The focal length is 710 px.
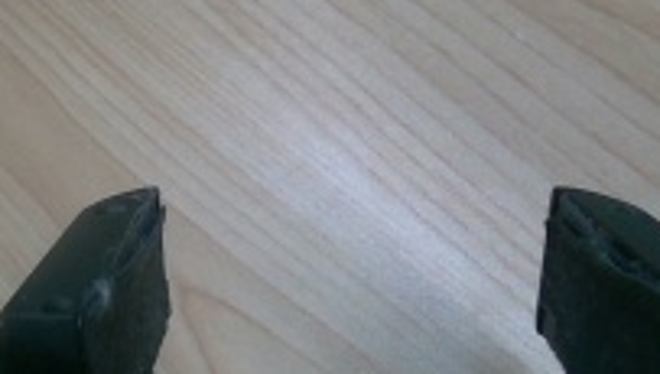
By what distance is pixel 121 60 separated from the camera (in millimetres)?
177

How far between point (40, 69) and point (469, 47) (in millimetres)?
108

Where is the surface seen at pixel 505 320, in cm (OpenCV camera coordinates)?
(3.3, 2.6, 13.7)

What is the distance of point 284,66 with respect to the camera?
17.1 centimetres

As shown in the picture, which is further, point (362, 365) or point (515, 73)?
point (515, 73)

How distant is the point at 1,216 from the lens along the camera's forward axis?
0.527 ft

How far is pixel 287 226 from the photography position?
0.151m

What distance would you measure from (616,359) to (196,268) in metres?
0.090

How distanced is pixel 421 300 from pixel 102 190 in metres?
0.076

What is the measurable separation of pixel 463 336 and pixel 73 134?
102mm

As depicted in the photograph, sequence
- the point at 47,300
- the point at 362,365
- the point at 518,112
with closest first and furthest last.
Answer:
the point at 47,300
the point at 362,365
the point at 518,112

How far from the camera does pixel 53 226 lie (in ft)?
0.518

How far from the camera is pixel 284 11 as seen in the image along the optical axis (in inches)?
7.02

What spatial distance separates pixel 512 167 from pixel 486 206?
0.035 ft

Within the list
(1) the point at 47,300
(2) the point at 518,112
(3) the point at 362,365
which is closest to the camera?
(1) the point at 47,300

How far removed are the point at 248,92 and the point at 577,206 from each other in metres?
0.094

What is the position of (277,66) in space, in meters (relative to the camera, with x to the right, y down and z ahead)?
(-0.013, -0.029, 0.171)

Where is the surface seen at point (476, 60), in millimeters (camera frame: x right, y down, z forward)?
(33, -29, 165)

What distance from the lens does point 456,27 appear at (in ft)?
0.557

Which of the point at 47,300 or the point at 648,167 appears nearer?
the point at 47,300

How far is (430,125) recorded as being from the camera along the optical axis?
158 millimetres

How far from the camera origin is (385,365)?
135 millimetres
